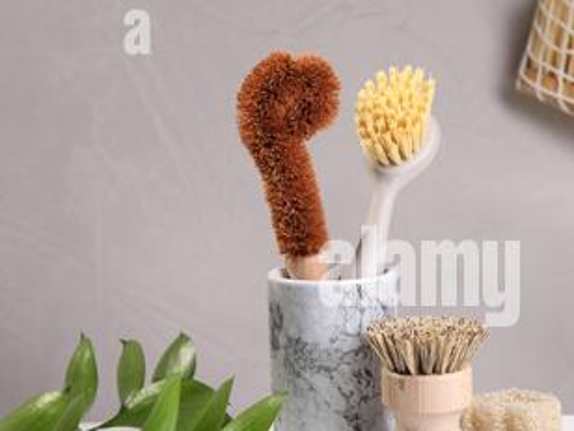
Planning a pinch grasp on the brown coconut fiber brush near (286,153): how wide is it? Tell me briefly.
Close to 50 millimeters.
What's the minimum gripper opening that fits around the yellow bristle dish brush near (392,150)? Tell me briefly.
I'd say 43 millimeters.
